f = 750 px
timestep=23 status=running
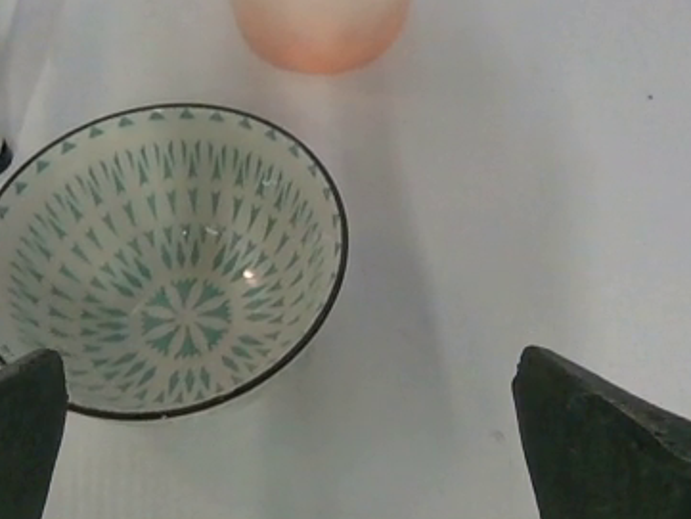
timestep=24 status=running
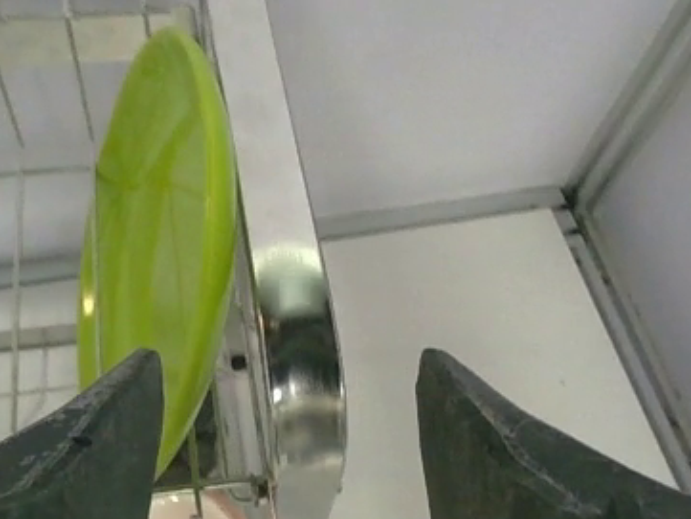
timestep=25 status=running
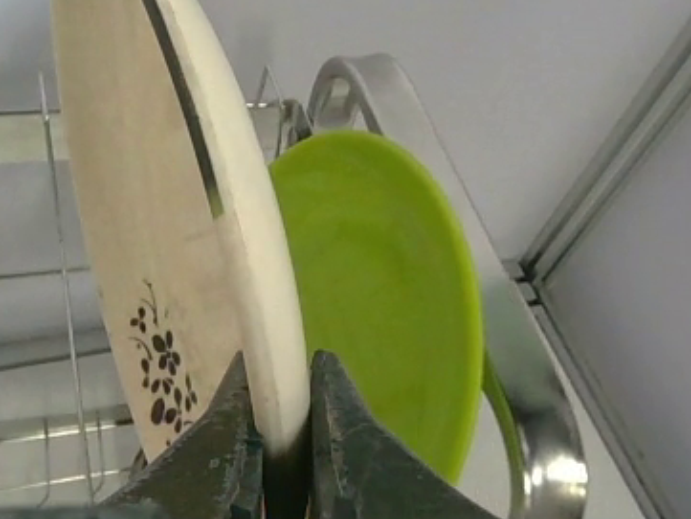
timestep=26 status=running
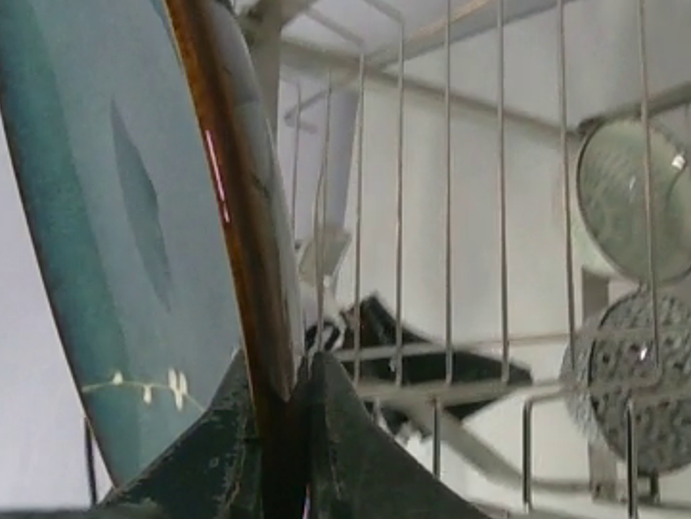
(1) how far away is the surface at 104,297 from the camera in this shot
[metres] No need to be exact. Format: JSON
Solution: {"result_m": 0.25}
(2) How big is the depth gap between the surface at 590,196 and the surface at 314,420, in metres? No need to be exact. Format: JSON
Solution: {"result_m": 0.41}
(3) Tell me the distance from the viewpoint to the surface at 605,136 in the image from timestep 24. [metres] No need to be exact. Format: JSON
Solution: {"result_m": 0.72}
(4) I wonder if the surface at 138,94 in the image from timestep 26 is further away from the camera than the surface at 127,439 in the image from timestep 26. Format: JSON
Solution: {"result": false}
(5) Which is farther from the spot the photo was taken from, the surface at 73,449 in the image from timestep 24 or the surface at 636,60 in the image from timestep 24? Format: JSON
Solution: {"result": "surface at 636,60 in the image from timestep 24"}
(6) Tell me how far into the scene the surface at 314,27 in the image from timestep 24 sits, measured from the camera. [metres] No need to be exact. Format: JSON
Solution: {"result_m": 0.52}
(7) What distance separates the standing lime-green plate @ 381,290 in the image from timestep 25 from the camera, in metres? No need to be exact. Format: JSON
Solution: {"result_m": 0.23}
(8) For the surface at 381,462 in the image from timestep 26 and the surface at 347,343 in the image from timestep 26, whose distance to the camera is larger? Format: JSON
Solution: {"result": "surface at 347,343 in the image from timestep 26"}
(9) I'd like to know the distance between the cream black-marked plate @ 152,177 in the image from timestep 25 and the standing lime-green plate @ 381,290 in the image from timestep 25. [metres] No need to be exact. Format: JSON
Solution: {"result_m": 0.08}
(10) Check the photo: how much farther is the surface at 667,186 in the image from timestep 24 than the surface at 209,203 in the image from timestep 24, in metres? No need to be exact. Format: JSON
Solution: {"result_m": 0.48}
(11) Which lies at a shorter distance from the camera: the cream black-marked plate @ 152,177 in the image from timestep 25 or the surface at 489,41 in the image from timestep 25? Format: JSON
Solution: {"result": "cream black-marked plate @ 152,177 in the image from timestep 25"}
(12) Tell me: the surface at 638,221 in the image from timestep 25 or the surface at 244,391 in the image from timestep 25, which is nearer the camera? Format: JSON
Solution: {"result": "surface at 244,391 in the image from timestep 25"}
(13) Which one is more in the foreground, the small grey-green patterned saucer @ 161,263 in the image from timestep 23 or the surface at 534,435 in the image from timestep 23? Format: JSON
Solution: {"result": "surface at 534,435 in the image from timestep 23"}
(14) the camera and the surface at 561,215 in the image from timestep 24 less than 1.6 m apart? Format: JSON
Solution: {"result": true}
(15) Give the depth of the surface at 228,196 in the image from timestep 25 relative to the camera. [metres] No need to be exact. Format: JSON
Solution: {"result_m": 0.10}
